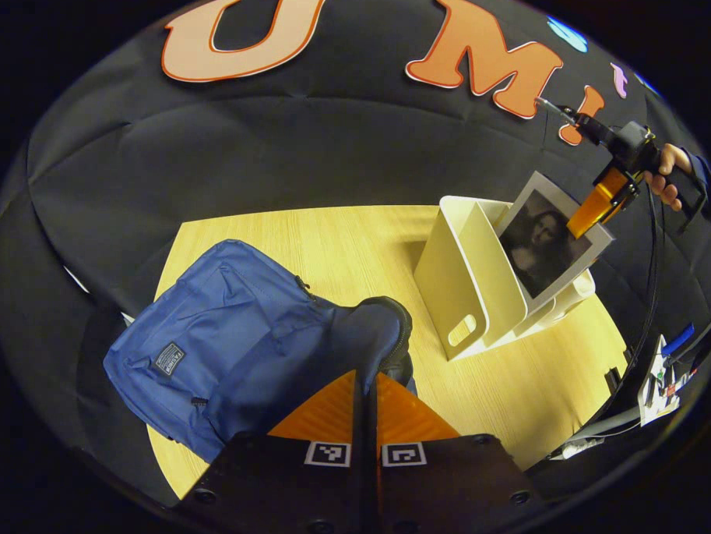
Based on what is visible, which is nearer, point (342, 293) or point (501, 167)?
point (342, 293)

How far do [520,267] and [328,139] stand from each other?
1.417 feet

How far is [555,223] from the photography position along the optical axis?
0.277m

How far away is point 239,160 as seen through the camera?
40.6 centimetres

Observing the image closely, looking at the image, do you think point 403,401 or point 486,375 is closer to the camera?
point 403,401

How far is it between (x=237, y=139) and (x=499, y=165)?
2.093 feet

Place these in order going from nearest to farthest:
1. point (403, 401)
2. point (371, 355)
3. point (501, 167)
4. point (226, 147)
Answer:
point (403, 401) → point (371, 355) → point (226, 147) → point (501, 167)

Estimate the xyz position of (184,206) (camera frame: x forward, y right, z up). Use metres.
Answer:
(0.449, -0.381, 0.155)

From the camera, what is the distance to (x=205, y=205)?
46.9 centimetres

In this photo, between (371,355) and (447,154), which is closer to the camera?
(371,355)

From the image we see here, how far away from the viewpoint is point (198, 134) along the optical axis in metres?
0.322

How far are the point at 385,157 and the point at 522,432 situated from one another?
0.704 m

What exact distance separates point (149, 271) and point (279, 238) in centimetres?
35.3

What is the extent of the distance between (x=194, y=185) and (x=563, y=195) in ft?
2.163

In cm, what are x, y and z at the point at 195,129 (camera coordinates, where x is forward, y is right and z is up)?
(31.1, -28.4, 28.0)

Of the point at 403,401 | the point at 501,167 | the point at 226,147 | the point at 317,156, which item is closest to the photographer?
the point at 403,401

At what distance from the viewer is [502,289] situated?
35.2 cm

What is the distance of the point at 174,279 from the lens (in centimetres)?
41.2

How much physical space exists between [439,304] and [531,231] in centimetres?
21.5

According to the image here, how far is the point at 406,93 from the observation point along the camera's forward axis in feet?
1.134

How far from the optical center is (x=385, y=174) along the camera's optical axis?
1.736ft

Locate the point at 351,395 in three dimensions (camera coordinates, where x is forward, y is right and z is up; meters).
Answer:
(0.107, -0.002, -0.071)

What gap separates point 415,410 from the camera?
92mm
